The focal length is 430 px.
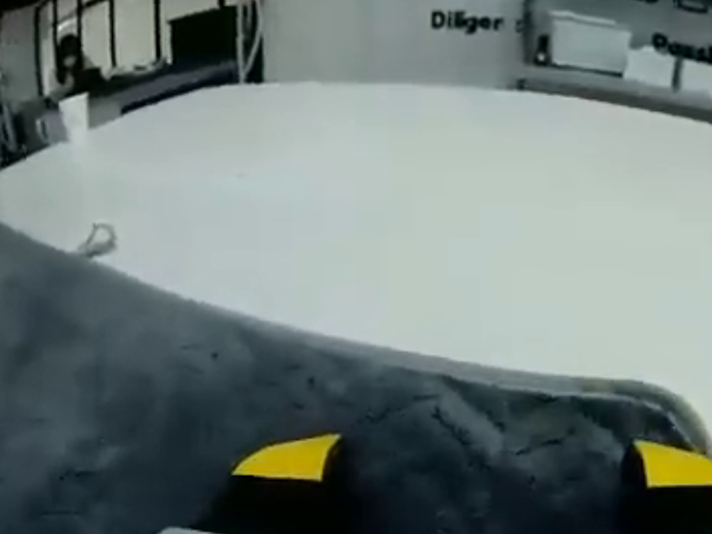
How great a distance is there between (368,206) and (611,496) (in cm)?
23.8

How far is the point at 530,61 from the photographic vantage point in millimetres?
2014

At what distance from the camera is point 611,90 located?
5.125ft

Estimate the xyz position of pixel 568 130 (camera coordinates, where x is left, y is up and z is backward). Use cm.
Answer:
(-25.6, 17.0, -46.2)

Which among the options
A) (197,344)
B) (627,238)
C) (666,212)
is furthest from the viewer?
(666,212)

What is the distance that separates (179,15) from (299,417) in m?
4.645

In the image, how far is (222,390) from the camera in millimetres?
156

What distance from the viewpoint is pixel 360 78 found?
2.560 m

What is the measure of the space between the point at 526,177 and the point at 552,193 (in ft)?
0.123

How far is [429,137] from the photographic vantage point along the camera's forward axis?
44.8 centimetres

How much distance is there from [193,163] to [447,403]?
0.391 metres

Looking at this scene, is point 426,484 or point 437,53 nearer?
point 426,484

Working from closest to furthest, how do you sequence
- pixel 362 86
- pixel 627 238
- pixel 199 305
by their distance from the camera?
pixel 199 305 → pixel 627 238 → pixel 362 86

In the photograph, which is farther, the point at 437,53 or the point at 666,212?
the point at 437,53

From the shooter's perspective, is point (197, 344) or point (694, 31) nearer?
point (197, 344)

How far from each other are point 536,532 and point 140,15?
5.299 m

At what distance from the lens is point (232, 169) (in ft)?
1.298

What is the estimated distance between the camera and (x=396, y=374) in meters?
0.156

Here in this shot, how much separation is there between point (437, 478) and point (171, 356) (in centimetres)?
12.2

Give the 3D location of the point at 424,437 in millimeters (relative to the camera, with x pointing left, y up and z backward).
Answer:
(-20, -55, -130)

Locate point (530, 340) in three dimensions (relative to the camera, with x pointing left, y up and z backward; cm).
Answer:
(-7.2, -3.1, -16.7)

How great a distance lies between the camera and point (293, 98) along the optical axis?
74.1cm

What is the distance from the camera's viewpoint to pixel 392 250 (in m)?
0.241
